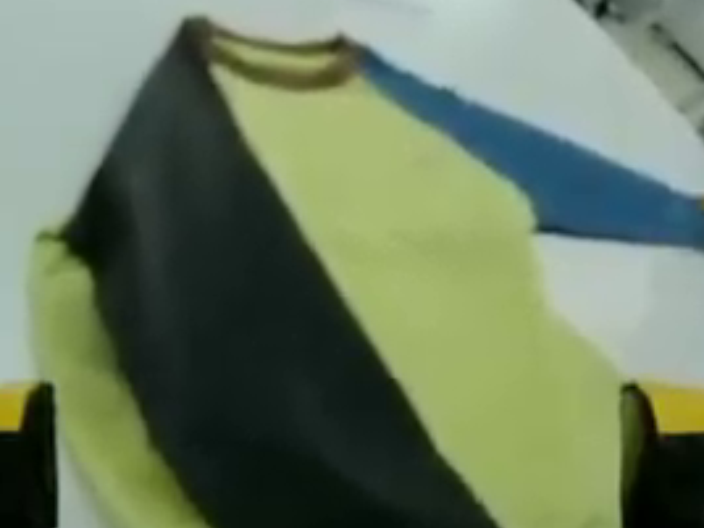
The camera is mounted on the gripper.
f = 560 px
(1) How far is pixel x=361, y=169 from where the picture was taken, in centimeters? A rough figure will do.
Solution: 36
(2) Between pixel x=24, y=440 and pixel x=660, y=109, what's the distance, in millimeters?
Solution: 854
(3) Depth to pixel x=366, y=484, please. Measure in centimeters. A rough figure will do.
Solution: 22
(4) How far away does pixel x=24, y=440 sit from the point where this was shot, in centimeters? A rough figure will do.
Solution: 8
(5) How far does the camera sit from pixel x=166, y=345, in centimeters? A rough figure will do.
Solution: 22
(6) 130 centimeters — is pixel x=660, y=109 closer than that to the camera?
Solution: yes
